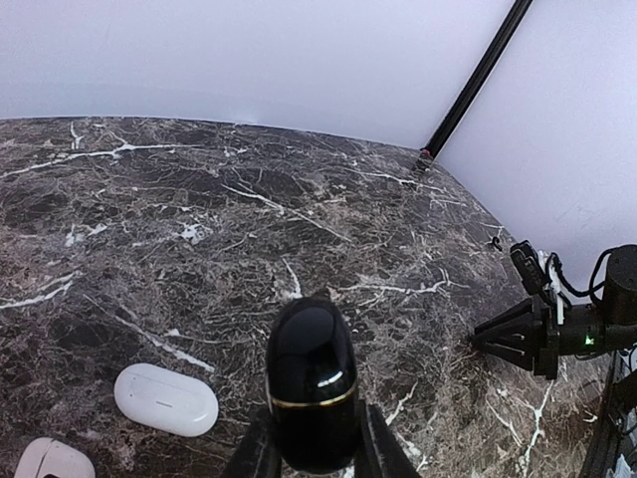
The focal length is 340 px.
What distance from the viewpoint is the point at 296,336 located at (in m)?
0.075

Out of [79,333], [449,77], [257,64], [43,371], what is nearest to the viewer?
[43,371]

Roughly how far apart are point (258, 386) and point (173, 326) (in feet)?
0.256

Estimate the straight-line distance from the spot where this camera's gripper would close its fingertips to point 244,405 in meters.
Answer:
0.148

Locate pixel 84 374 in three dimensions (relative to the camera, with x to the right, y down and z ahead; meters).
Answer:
(-0.150, 0.089, 0.180)

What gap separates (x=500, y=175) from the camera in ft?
2.588

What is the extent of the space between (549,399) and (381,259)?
1.006 feet

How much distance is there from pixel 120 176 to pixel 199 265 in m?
0.146

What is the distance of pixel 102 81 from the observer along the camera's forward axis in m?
0.386

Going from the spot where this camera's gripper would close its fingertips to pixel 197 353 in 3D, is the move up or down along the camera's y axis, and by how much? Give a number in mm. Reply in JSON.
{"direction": "down", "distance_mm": 28}

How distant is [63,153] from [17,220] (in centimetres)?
11.7

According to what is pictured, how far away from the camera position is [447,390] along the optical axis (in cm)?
29.8

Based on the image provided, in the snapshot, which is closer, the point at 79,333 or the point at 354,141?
the point at 79,333

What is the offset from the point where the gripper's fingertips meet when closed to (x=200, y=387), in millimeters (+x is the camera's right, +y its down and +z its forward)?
(-72, 39, 103)

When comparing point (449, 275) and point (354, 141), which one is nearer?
point (449, 275)

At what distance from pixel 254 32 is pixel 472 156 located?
66.6cm

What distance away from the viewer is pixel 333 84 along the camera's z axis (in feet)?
1.993

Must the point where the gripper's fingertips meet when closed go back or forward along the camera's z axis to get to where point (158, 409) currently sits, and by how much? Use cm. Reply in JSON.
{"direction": "forward", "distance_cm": 7.8}

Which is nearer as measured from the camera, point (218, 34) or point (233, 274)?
point (233, 274)

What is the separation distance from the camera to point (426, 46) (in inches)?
25.06

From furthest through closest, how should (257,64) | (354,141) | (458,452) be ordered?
(354,141), (257,64), (458,452)

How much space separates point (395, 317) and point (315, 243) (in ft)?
0.396

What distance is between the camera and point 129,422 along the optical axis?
0.569ft

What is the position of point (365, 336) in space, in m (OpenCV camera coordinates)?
(0.052, 0.090, 0.312)

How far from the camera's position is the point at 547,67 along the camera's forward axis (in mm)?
631

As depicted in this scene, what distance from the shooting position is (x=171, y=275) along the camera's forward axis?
0.891 ft

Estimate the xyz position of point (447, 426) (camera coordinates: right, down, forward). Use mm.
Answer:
(126, 171, 265)
